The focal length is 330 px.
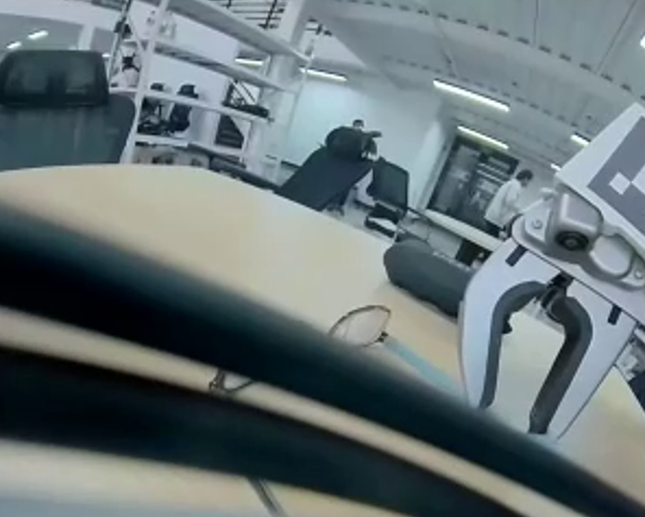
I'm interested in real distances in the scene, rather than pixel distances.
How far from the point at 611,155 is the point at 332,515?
0.705 feet

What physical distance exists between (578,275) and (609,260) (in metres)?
0.02

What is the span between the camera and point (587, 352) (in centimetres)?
14.3

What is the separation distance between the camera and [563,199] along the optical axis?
0.476 ft

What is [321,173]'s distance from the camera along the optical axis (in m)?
1.76

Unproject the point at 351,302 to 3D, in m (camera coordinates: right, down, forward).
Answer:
(0.030, 0.045, 0.343)

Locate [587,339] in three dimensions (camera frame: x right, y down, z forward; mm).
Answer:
(146, 35, 145)

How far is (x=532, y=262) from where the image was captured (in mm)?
169

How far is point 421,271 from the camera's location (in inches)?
15.22

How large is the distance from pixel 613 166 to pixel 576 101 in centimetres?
538.1

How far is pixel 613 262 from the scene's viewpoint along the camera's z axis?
0.449 ft

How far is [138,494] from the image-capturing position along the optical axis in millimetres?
96

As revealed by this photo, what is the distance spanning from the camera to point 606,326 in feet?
0.46

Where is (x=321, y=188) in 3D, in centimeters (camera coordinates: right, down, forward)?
(-0.7, -34.4, 168.9)

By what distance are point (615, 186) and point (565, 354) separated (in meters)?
0.10

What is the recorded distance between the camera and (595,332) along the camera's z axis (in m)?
0.14
